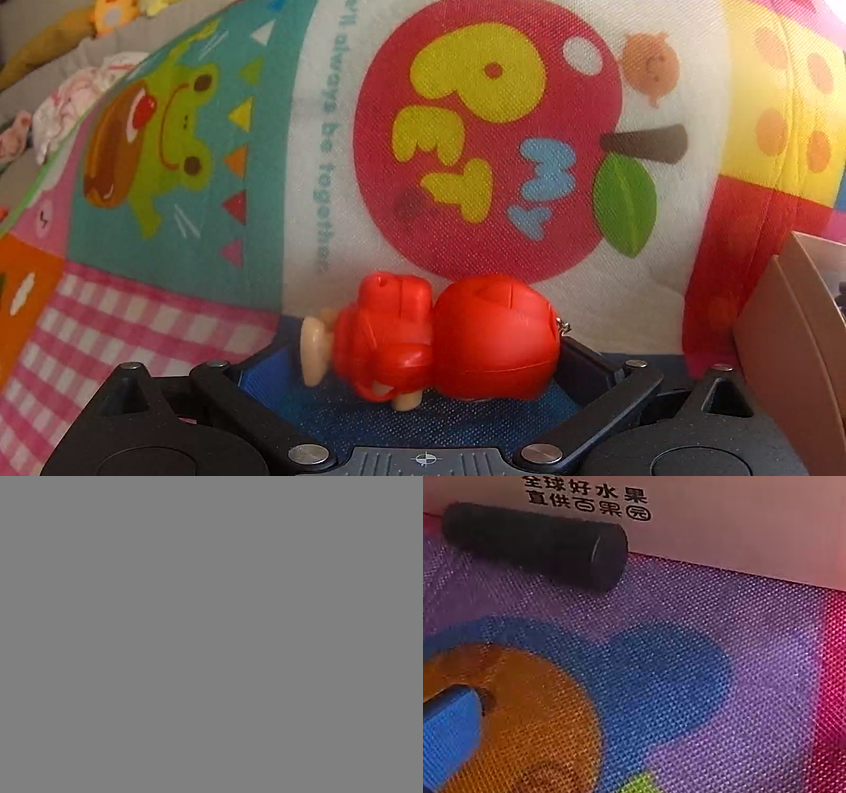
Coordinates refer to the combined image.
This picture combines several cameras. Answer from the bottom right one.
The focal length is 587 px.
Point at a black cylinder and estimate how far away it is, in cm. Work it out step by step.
Location: (537, 544)
Edge pixels: (529, 572), (538, 513)
Size in pixels = √((538 − 529)² + (572 − 513)²) = 60 px
Actual size ≈ 2.2 cm
Distance from the camera = focal length × actual size / size in pixels = 587 × 2.2 / 60 = 21.5 cm
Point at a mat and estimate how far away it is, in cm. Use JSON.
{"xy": [702, 649], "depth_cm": 17.7}
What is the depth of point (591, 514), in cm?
20.5
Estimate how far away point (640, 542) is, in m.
0.205
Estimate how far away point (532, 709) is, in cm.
16.5
